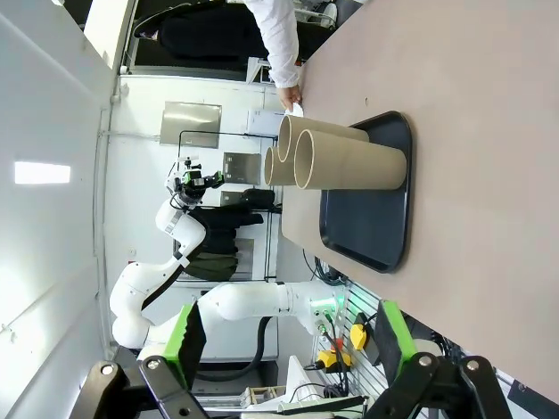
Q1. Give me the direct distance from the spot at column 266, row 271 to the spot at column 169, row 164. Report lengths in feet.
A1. Around 6.4 feet, point to point.

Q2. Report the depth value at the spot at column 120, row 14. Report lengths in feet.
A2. Estimated at 10.7 feet.

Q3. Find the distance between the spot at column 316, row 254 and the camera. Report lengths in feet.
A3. It's roughly 2.8 feet from the lens.

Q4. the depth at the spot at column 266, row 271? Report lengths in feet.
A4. Looks like 14.5 feet.

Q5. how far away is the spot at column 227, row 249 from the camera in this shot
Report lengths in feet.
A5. Close to 13.3 feet.

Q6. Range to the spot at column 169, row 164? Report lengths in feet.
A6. The spot at column 169, row 164 sits about 13.3 feet away.

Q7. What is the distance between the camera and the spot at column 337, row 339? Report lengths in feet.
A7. It's about 3.1 feet away.

